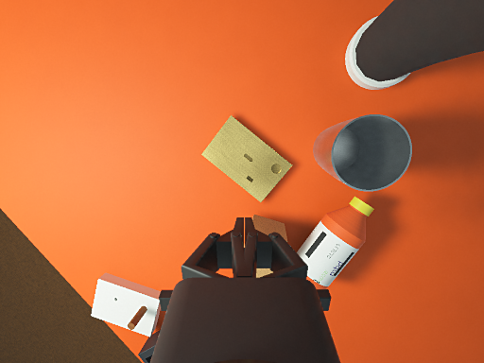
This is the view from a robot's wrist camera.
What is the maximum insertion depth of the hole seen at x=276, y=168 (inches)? 0.3
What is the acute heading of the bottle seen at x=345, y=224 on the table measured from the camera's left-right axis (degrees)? 58
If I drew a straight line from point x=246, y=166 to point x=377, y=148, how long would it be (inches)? 7.0
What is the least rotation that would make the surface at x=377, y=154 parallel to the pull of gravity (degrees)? 2
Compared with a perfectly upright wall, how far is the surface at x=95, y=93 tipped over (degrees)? 90
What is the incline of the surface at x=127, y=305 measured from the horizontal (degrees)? 0
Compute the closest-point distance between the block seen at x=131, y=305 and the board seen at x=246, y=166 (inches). 9.6
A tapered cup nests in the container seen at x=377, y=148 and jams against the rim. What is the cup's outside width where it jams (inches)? 2.9
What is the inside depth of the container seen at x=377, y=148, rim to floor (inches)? 4.8
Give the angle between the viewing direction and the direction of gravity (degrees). 12
